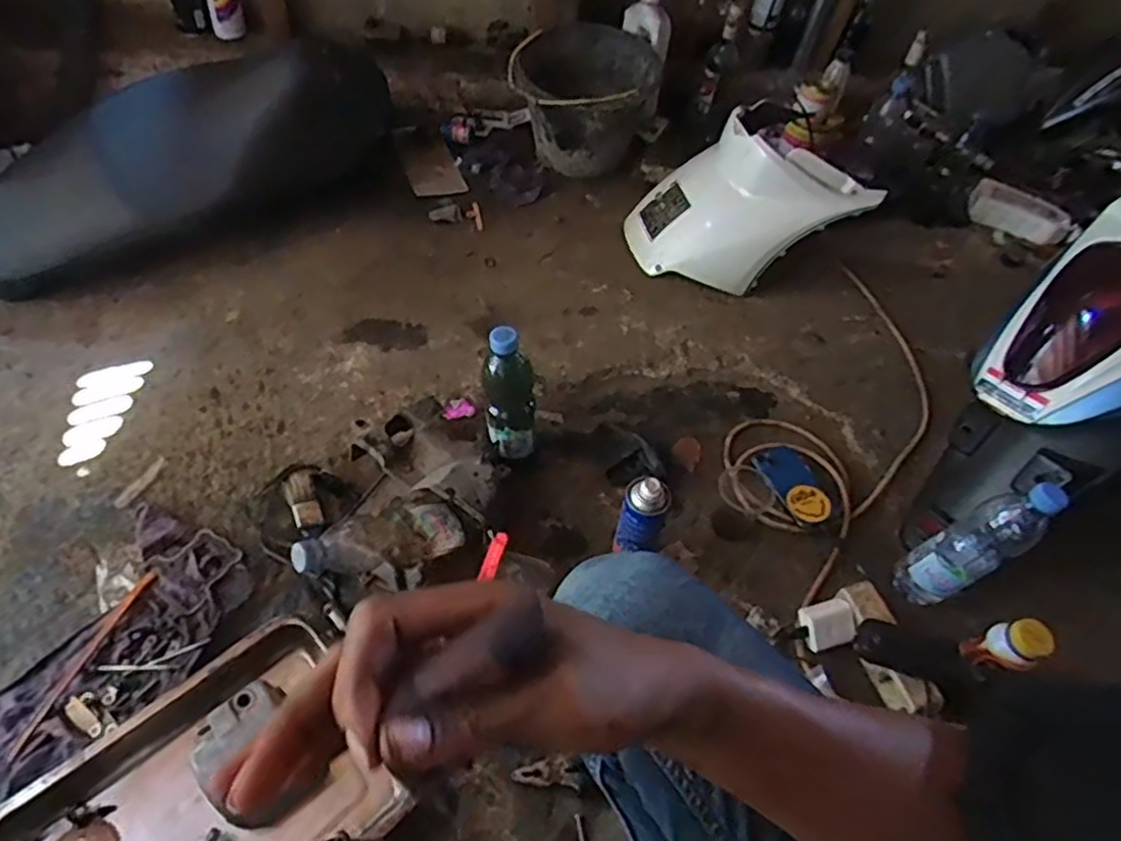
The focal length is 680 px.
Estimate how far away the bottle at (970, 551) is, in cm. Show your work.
Endpoints: (899, 592), (1063, 489)
Physical span ~ 22.9 cm
Apparent span = sqrt((1063 - 899)**2 + (592 - 489)**2) = 194 px
Distance from the camera = focal length * physical span / apparent span = 680 * 22.9 / 194 = 80.3 cm
